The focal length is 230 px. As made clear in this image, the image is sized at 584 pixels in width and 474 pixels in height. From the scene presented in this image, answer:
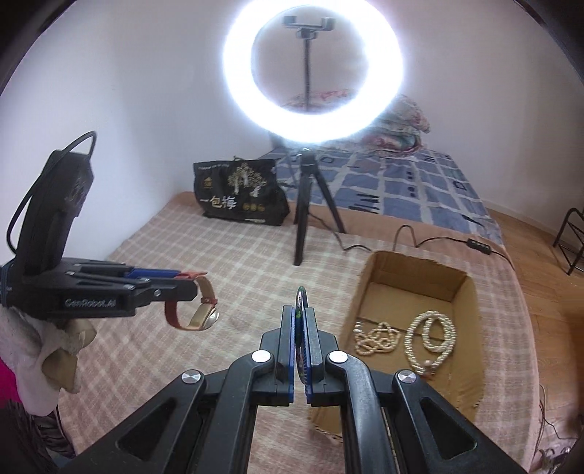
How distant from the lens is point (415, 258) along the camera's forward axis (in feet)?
0.975

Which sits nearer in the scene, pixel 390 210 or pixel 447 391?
pixel 447 391

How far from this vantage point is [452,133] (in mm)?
1025

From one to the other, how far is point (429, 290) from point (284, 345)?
0.310m

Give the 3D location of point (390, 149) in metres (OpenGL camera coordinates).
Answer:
(0.453, 0.490, -0.906)

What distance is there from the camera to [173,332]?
0.298 m

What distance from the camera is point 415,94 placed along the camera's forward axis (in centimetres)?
98.2

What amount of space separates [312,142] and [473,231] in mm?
492

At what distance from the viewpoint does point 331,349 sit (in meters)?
0.087

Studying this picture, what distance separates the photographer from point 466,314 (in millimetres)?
237

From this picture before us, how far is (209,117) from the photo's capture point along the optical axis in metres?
0.680

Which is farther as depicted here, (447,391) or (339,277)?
(339,277)

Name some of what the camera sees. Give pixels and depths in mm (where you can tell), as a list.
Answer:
- ring light (312, 71)
- thin blue bangle (302, 302)
- box (471, 317): 223 mm
- black tripod (303, 204): 377 mm
- black printed bag (240, 193): 484 mm
- watch (197, 313)

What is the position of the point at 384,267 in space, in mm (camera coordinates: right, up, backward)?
(140, -21, -328)

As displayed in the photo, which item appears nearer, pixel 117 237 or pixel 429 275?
pixel 429 275

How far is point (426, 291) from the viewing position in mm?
310

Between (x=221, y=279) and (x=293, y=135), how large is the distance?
0.270m

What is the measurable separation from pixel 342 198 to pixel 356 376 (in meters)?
0.604
